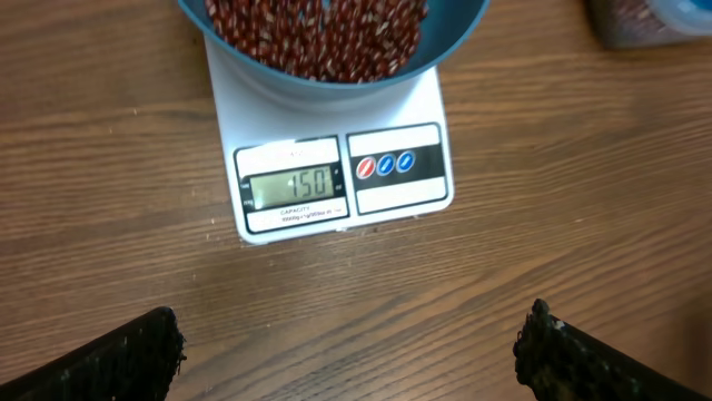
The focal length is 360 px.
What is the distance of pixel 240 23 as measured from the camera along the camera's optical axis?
19.5 centimetres

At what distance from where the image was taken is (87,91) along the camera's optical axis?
0.232 metres

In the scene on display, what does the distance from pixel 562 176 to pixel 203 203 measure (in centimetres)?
28.0

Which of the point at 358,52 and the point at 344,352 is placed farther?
the point at 344,352

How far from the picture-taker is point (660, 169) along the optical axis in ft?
1.044

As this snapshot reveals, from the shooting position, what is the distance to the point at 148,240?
0.769 feet

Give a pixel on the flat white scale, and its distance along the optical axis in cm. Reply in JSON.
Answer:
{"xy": [333, 120], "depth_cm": 24.0}

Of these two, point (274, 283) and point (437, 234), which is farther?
point (437, 234)

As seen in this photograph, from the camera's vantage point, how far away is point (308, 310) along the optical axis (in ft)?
0.826

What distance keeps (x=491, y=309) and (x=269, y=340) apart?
0.167 meters

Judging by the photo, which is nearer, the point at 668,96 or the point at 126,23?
the point at 126,23

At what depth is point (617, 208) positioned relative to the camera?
30.7 cm

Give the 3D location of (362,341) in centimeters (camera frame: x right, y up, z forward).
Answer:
(0.3, -10.0, 25.8)

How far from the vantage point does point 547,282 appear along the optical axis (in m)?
0.290

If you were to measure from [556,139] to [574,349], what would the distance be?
0.266 m

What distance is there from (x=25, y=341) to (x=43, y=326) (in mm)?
12

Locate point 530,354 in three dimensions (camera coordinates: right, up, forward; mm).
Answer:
(47, -42, 97)

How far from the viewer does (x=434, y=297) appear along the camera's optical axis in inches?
10.64
